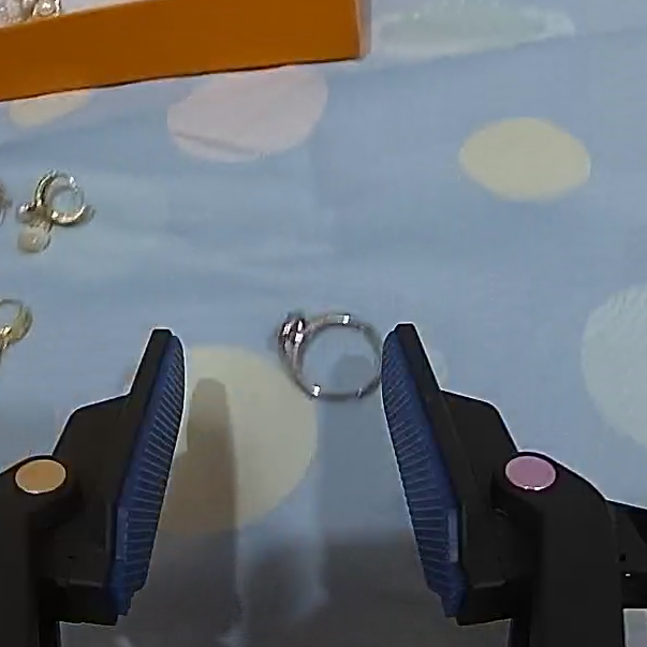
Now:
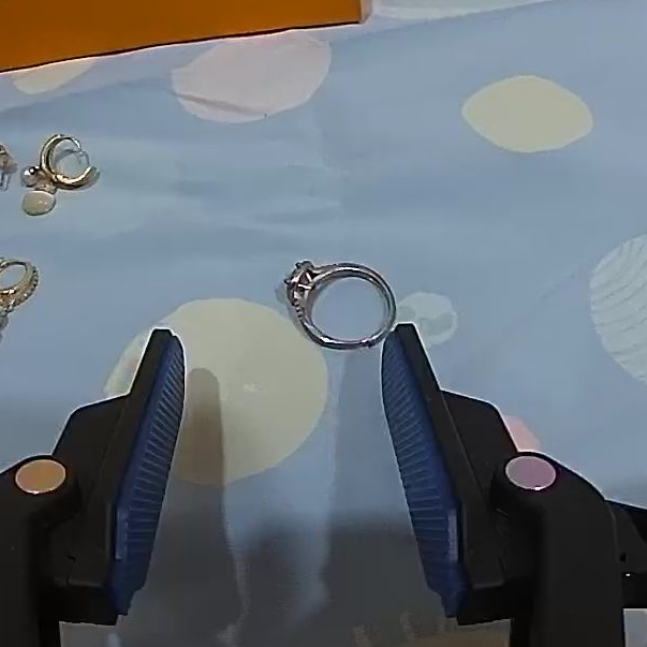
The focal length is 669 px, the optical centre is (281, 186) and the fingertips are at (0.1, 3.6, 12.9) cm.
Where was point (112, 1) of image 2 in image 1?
[108, 33]
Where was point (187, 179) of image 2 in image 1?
[180, 220]
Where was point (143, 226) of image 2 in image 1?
[135, 269]
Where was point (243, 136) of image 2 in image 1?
[237, 176]
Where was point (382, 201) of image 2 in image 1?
[375, 246]
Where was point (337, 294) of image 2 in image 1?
[328, 344]
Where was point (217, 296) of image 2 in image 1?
[208, 343]
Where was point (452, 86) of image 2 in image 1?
[449, 127]
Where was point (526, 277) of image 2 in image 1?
[517, 328]
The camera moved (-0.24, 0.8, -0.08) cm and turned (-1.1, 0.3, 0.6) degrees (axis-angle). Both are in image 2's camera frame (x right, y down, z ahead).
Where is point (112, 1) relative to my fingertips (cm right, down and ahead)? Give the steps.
Match in image 1: (108, 33)
Lens distortion: too large to triangulate
Depth by eye ≈ 21.3 cm
Right of the camera ≈ -5.7 cm
Down from the camera ≈ -6.2 cm
Offset = (right, down, depth) − fingertips = (-5.7, -6.2, 21.3) − (0.1, 3.6, 12.9) = (-5.8, -9.8, 8.4) cm
Between the fingers? no
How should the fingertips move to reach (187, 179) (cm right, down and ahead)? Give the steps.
Match in image 1: (180, 220)
Lens distortion: small
Corrected for the turn = (180, 220) rotated by (1.1, -0.3, -0.6) degrees = (177, 208)
Shift in y = 208 − 179 = 29 px
Pixels from centre = 208 − 186 = 22 px
Depth = (focal length × move down − pixels from centre × move ahead) / shift = (669 × 0.8 − 22 × (-0.08)) / 29 = (535.2 − (-1.76)) / 29 = 536.96 / 29 = 18.5 cm
Right of the camera = (x − centre x) × depth / focal length = (187 − 281) × 18.5 / 669 = -2.6 cm
Down from the camera = (y − centre y) × depth / focal length = (179 − 186) × 18.5 / 669 = -0.2 cm
Offset = (right, down, depth) − fingertips = (-2.6, -0.2, 18.5) − (0.1, 3.6, 12.9) = (-2.7, -3.8, 5.6) cm
Between the fingers? no
